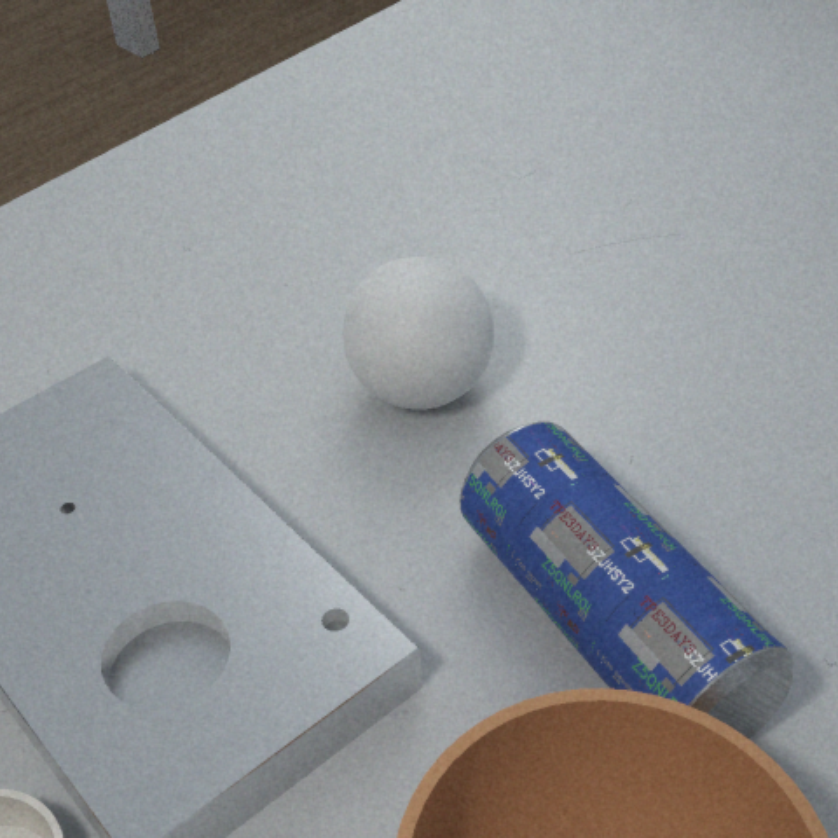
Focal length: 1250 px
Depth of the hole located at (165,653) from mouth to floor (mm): 12
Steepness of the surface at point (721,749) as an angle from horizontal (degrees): 87
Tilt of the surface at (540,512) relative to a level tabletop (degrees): 34
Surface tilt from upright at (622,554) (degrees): 81
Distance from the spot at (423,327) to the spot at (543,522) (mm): 109
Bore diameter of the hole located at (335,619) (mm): 10
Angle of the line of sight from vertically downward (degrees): 46
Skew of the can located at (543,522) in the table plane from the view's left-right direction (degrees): 59
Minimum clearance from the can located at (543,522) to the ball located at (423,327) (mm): 51
